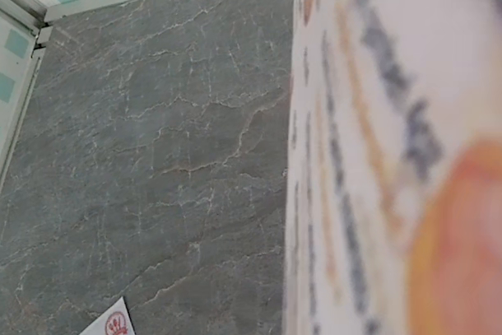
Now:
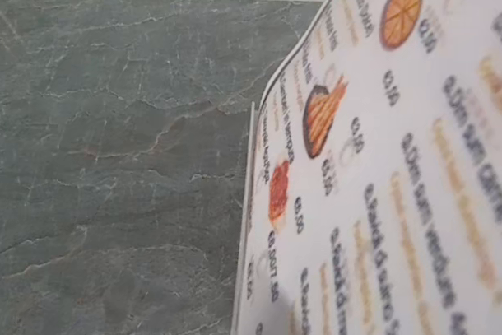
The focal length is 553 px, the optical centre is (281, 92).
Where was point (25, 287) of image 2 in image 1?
[160, 312]
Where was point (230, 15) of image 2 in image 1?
out of view
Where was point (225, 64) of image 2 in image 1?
[285, 42]
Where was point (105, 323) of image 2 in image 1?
[238, 334]
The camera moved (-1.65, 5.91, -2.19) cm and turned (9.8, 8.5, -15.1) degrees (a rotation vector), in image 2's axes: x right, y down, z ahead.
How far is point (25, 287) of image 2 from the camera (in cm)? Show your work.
Match in image 1: (160, 312)
Lens distortion: small, but non-square pixels can throw off triangulation
Estimated depth: about 40.4 cm
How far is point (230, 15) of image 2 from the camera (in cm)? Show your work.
Match in image 1: out of view, so can't triangulate
Estimated depth: about 54.9 cm
